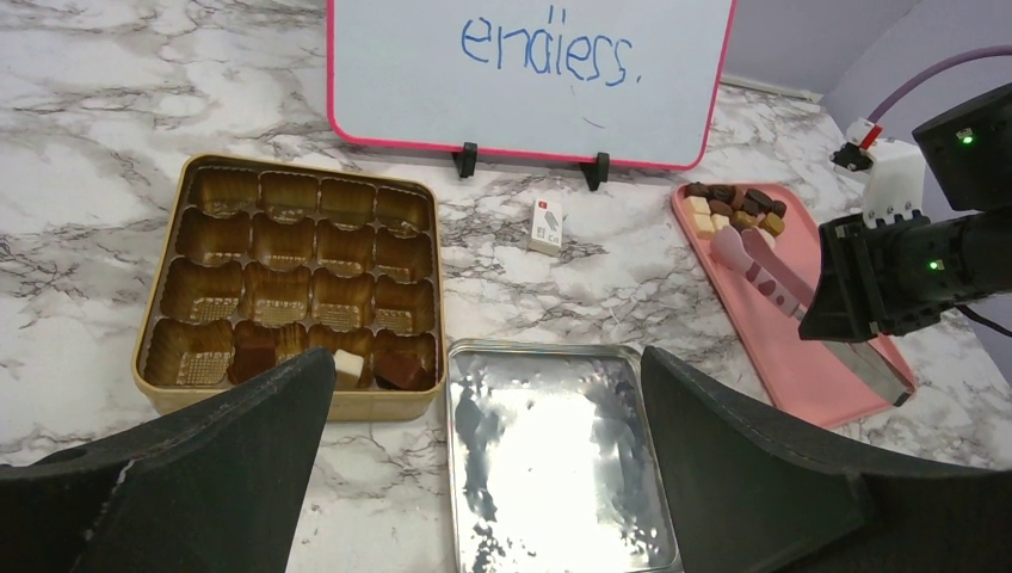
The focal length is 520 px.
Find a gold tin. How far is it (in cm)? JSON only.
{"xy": [300, 263], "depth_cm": 39.2}
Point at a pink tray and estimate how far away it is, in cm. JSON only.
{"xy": [816, 390], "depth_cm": 53.6}
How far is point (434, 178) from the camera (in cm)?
50.5
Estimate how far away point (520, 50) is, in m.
0.492
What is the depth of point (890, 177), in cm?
39.4
